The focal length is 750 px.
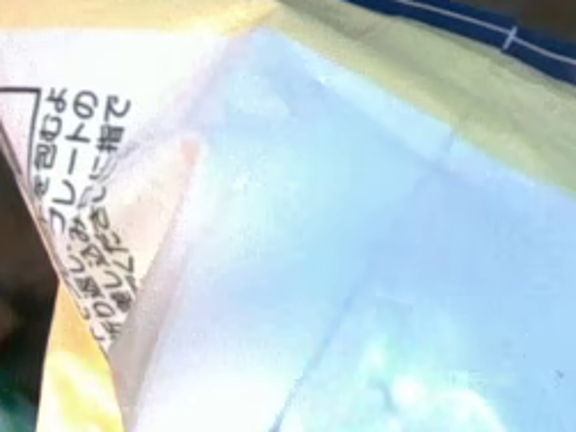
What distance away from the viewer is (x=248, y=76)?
7.6 cm

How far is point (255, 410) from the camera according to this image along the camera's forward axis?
2.56 inches

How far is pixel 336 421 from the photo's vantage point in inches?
2.56

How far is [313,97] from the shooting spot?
7.6cm

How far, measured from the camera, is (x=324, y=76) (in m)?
0.08
